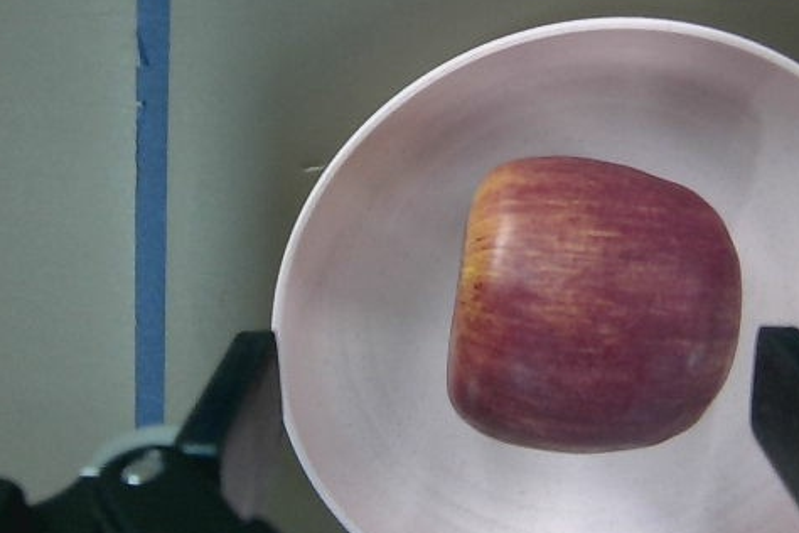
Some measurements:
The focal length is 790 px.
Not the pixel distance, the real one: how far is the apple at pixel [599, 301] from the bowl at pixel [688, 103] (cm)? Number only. 8.2
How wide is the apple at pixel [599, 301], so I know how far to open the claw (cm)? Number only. 6.5
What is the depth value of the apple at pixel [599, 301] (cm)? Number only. 17.4
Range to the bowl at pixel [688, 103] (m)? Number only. 0.230
